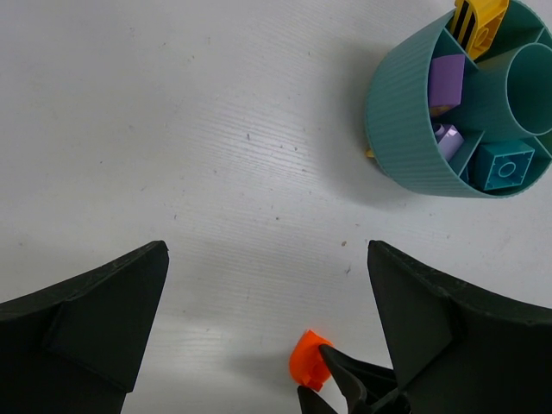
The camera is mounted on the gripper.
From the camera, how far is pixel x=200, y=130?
26.7 cm
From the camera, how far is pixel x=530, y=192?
40.4 cm
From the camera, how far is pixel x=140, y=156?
25.2 cm
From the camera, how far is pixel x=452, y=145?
25.1 cm
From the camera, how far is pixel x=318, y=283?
31.0 cm
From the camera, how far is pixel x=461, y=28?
23.1 cm
